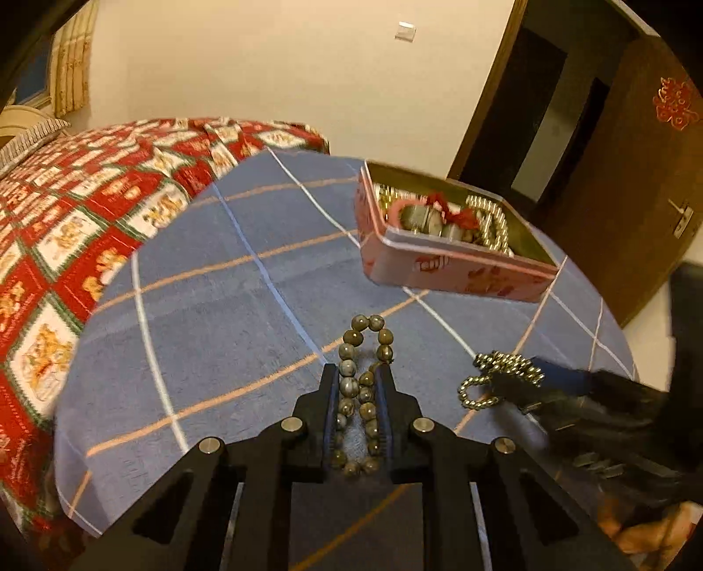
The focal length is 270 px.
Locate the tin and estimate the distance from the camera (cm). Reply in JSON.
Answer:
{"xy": [439, 268], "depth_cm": 19.7}

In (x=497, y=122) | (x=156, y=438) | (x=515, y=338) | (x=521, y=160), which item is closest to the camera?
(x=156, y=438)

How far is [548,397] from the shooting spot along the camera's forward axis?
0.11 m

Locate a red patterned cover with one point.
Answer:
[66, 219]

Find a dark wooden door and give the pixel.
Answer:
(636,175)

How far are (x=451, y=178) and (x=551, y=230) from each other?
31.61 inches

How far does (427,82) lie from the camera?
0.94 m

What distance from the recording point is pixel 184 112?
1.13 meters

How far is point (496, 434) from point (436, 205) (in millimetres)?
194

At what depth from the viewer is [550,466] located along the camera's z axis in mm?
124

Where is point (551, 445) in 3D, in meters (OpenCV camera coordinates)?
(0.143, 0.103, 0.136)

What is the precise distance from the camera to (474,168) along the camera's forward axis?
8.211 feet

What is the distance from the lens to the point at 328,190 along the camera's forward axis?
0.930ft

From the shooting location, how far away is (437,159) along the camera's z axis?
122.4cm

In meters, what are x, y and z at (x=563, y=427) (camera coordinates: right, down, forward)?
(0.097, 0.057, 0.087)

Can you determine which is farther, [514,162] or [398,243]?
[514,162]

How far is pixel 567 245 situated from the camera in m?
1.20

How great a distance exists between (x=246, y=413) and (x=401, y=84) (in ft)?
4.65

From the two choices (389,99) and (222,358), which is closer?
(222,358)

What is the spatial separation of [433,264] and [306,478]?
167mm
